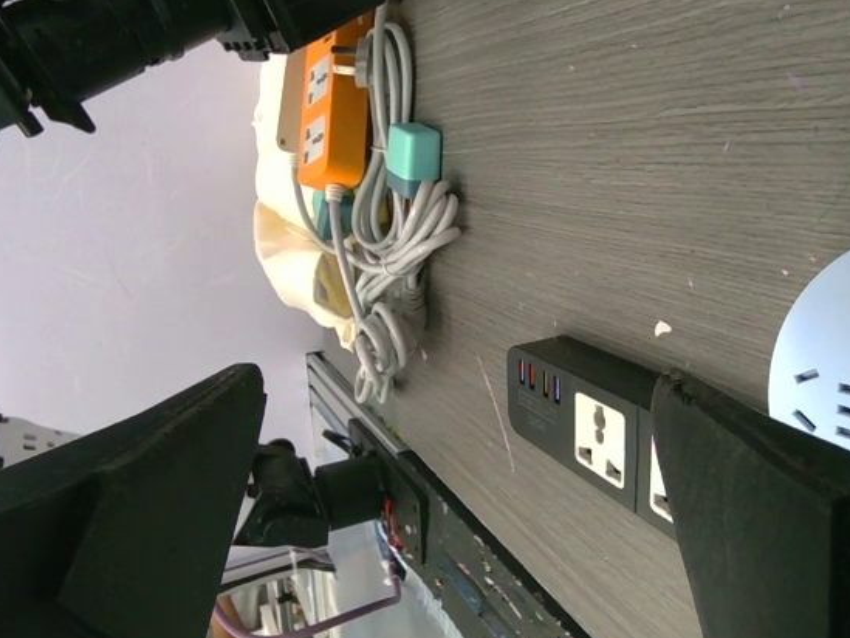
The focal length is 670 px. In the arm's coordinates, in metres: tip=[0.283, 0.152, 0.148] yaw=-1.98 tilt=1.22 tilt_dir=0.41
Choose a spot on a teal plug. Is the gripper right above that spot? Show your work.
Teal plug: at (412, 138)
Going straight down, the gripper lands at: (784, 328)
Error right in the picture ≈ -0.296 m
Error up in the picture ≈ 0.070 m
Picture right, in the arm's axes = (cos(yaw), sin(yaw)) = (cos(-1.98), sin(-1.98)) = (-0.398, -0.917)
Picture up, in the arm's axes = (-sin(yaw), cos(yaw)) = (0.917, -0.398)
Move = error right · picture right + error up · picture up = -0.296 · (-0.398, -0.917) + 0.070 · (0.917, -0.398) = (0.182, 0.244) m
Target = tip + move = (0.283, 0.152) + (0.182, 0.244) = (0.465, 0.396) m
Distance to move = √(0.182² + 0.244²) = 0.304 m
Lined up (within 0.02 m)? 0.304 ≥ 0.02, so no
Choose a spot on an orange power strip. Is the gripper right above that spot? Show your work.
Orange power strip: at (335, 110)
Going straight down, the gripper lands at: (784, 328)
Error right in the picture ≈ -0.368 m
Error up in the picture ≈ 0.093 m
Picture right, in the arm's axes = (cos(yaw), sin(yaw)) = (cos(-1.98), sin(-1.98)) = (-0.398, -0.917)
Picture up, in the arm's axes = (-sin(yaw), cos(yaw)) = (0.917, -0.398)
Move = error right · picture right + error up · picture up = -0.368 · (-0.398, -0.917) + 0.093 · (0.917, -0.398) = (0.232, 0.300) m
Target = tip + move = (0.283, 0.152) + (0.232, 0.300) = (0.515, 0.452) m
Distance to move = √(0.232² + 0.300²) = 0.379 m
Lined up (within 0.02 m)? 0.379 ≥ 0.02, so no
